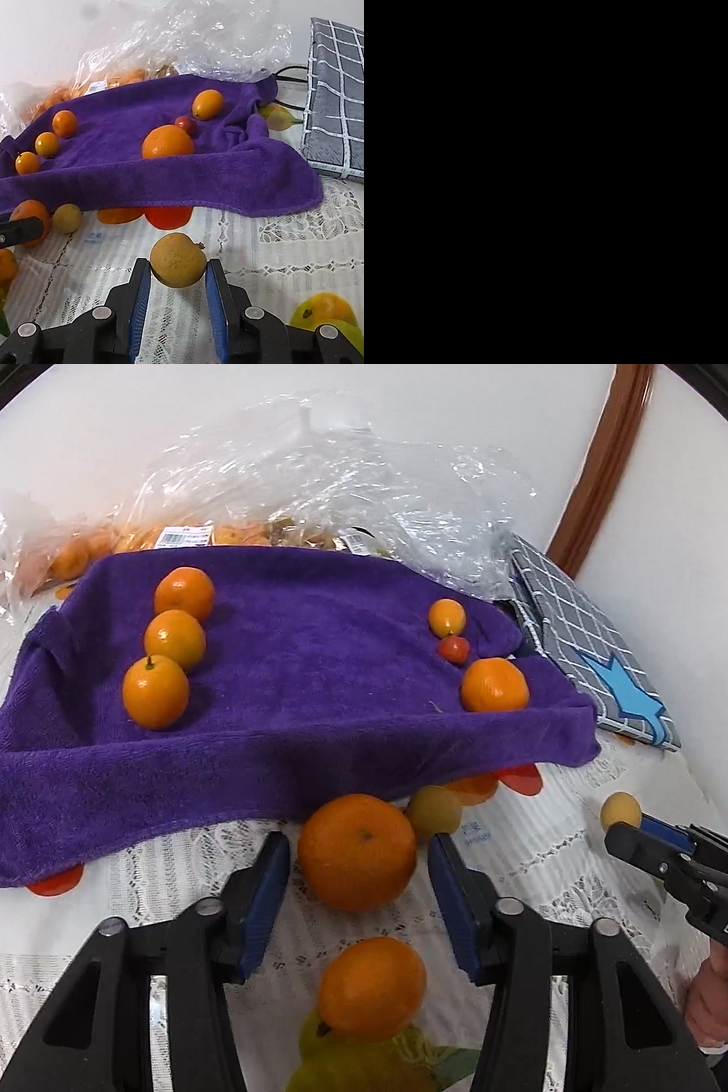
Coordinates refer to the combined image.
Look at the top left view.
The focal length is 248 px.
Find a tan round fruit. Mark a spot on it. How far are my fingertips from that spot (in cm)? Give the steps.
Where the fingertips would meet: at (180, 270), depth ≈ 12.9 cm
Tan round fruit: at (178, 259), depth ≈ 11.0 cm
Forward = object depth - fingertip depth = 11.0 - 12.9 = -1.9 cm
Right of the fingertips ≈ -0.1 cm
Down from the fingertips ≈ -1.1 cm
Distance = sqrt(forward^2 + right^2 + down^2) = sqrt((-1.9)^2 + (-0.1)^2 + (-1.1)^2) = 2.2 cm
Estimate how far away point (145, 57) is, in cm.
39.6
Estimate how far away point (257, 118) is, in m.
0.19
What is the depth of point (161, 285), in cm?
14.3
